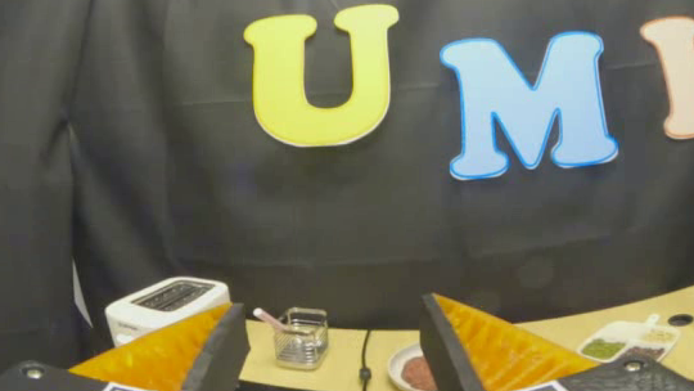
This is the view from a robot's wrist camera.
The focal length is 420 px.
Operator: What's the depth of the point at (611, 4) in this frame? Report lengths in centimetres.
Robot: I'd say 72.3 cm.
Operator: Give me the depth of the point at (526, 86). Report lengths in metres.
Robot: 0.783 m or so.
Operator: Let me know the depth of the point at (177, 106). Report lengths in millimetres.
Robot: 905 mm, roughly.
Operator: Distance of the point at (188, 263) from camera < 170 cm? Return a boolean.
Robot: true
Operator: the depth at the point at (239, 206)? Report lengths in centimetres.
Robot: I'd say 90.5 cm.
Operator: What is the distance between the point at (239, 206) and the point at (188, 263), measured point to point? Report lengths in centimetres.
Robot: Approximately 21.7 cm.
